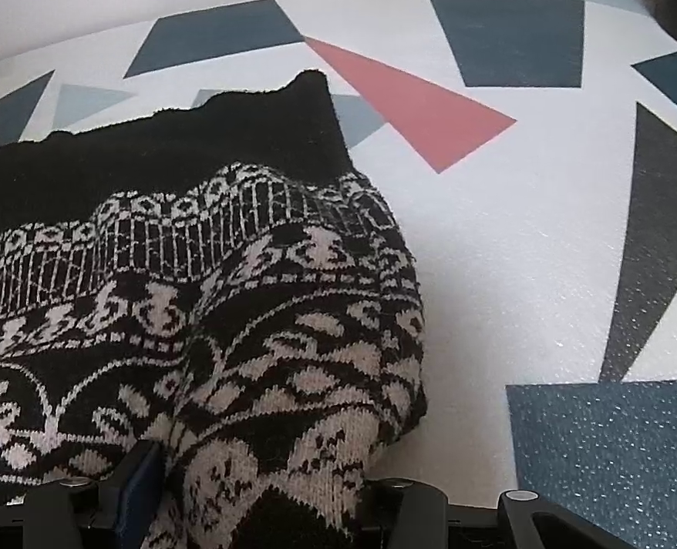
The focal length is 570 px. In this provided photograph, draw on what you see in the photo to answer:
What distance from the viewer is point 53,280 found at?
168 millimetres

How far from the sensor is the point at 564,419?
0.550 ft

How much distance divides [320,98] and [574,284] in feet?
0.459

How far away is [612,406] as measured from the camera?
16.8 cm

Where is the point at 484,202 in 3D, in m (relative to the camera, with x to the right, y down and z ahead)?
(0.058, -0.029, 0.223)

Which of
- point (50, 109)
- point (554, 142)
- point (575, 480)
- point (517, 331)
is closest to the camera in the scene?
point (575, 480)

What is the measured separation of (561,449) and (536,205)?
99mm

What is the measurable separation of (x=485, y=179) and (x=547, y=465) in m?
0.118

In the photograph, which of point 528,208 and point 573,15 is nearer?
point 528,208

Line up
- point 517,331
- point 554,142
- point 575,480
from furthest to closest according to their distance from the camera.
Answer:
point 554,142, point 517,331, point 575,480

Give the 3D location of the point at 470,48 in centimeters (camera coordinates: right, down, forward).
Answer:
(7.4, -12.2, 29.1)

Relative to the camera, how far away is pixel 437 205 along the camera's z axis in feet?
0.733

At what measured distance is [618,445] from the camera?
16.0 centimetres

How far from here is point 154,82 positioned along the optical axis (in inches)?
11.91

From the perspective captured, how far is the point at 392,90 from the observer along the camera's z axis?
0.272 meters

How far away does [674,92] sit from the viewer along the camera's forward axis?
0.850 feet

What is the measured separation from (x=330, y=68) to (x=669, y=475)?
241mm

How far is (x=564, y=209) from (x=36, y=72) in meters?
0.334

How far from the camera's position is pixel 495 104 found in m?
0.259

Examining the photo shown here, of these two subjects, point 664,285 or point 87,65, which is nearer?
point 664,285

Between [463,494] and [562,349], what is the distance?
60mm

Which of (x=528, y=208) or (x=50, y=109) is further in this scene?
(x=50, y=109)

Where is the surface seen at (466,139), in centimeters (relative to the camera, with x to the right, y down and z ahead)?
(5.7, -5.9, 24.5)
